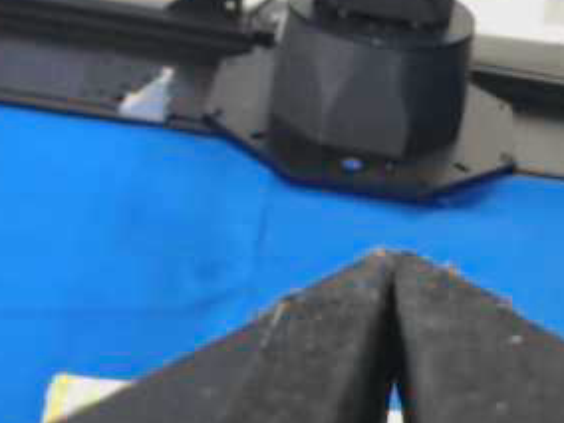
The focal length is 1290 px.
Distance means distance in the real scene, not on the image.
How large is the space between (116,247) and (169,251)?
29 mm

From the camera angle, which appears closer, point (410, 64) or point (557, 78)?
point (410, 64)

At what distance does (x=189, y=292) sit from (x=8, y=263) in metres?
0.095

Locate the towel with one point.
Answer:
[82,396]

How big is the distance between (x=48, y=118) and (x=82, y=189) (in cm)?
9.3

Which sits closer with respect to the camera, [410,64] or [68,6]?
[410,64]

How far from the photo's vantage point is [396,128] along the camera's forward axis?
770mm

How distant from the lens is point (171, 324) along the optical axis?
65.1 cm

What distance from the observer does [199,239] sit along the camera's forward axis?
2.376 feet

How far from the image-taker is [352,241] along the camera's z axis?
2.430 ft

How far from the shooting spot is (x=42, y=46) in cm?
95.3

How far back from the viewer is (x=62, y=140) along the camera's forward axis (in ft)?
2.654

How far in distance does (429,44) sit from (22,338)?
0.284 meters

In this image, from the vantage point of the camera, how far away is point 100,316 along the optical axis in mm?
651

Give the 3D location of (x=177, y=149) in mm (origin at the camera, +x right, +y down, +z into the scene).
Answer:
(-64, -38, 815)

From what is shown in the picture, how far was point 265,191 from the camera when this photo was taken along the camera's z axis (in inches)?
30.72

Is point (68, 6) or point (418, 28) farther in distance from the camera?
point (68, 6)

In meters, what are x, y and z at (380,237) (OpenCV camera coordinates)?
(0.057, 0.015, 0.750)
